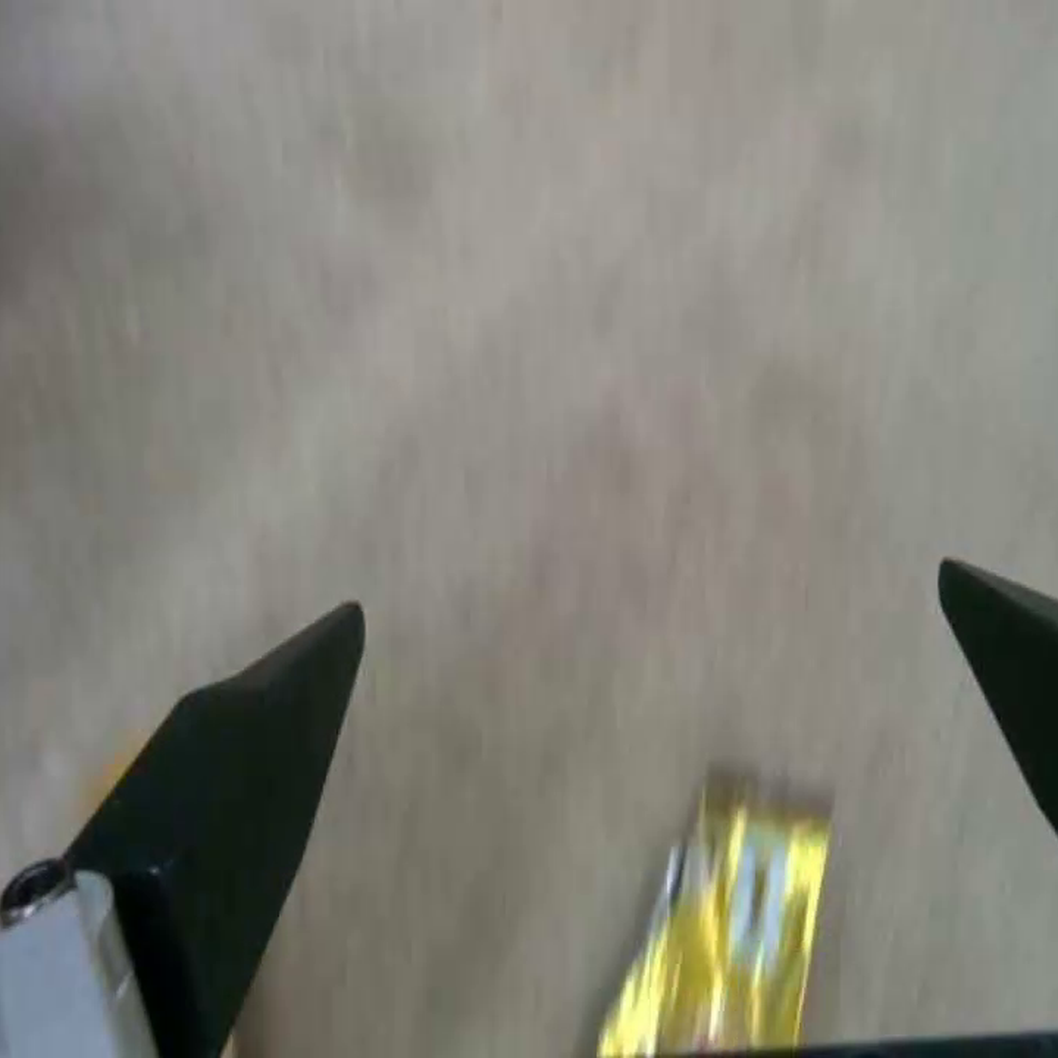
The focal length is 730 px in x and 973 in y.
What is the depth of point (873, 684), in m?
0.35
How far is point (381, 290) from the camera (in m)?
0.41
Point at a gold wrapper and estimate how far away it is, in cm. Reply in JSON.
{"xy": [735, 913], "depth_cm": 28.5}
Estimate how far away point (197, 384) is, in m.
0.36
